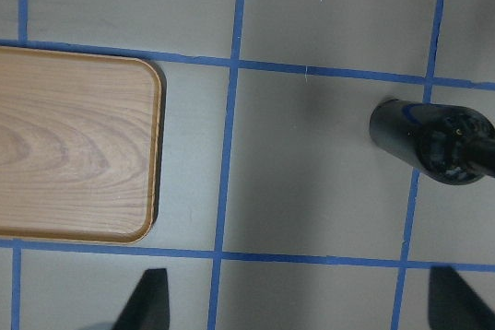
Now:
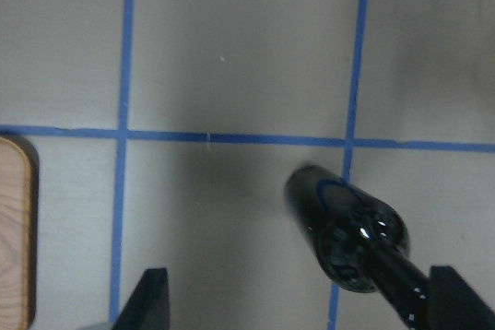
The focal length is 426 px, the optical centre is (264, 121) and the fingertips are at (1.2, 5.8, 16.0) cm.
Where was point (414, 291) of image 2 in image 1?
out of view
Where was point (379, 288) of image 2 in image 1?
[482, 166]
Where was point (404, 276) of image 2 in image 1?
out of view
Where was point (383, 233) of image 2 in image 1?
[478, 129]
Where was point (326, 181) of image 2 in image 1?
[412, 104]
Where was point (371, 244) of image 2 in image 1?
[467, 139]
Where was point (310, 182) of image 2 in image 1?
[395, 108]
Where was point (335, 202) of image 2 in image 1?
[427, 114]
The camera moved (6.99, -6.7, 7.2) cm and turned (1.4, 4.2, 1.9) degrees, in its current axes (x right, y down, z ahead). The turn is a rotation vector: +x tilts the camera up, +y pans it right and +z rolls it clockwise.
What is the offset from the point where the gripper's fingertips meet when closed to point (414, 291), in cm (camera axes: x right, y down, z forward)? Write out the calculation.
In image 1: out of view, so can't triangulate
Depth by eye ≈ 23.6 cm
Right of the camera = (x - centre x) · depth / focal length = (414 - 264) · 23.6 / 426 = 8.3 cm
Down from the camera = (y - centre y) · depth / focal length = (291 - 121) · 23.6 / 426 = 9.4 cm
Offset = (right, down, depth) - fingertips = (8.3, 9.4, 23.6) - (1.2, 5.8, 16.0) = (7.1, 3.6, 7.6) cm
Would the fingertips close on that exact spot? no
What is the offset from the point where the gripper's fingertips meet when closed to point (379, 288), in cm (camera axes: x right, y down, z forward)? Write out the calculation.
In image 1: (482, 166)
Lens distortion: small
With the camera's turn undone = (482, 166) rotated by (-1.4, -4.2, -1.9) degrees = (446, 168)
Shift in y = 168 - 288 = -120 px
Pixels from centre = 168 - 121 = 47 px
Depth = (focal length · move down - pixels from centre · move ahead) / shift = (426 · (-6.7) - 47 · 7.2) / (-120) = (-2854.2 - 338.4) / (-120) = -3192.6 / (-120) = 26.6 cm
Right of the camera = (x - centre x) · depth / focal length = (379 - 264) · 26.6 / 426 = 7.2 cm
Down from the camera = (y - centre y) · depth / focal length = (288 - 121) · 26.6 / 426 = 10.4 cm
Offset = (right, down, depth) - fingertips = (7.2, 10.4, 26.6) - (1.2, 5.8, 16.0) = (6.0, 4.6, 10.6) cm
Would the fingertips close on that exact spot? no
